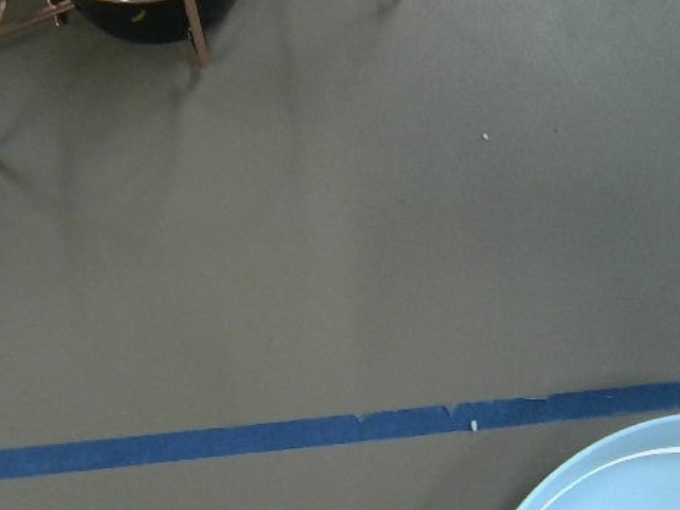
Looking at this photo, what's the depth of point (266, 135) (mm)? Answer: 253 millimeters
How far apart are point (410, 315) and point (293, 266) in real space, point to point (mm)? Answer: 46 millimeters
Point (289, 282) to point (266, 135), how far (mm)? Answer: 57 millimeters
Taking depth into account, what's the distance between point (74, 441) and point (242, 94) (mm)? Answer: 141 millimeters
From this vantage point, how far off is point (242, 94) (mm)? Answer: 254 millimeters
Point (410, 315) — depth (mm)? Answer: 250 millimeters
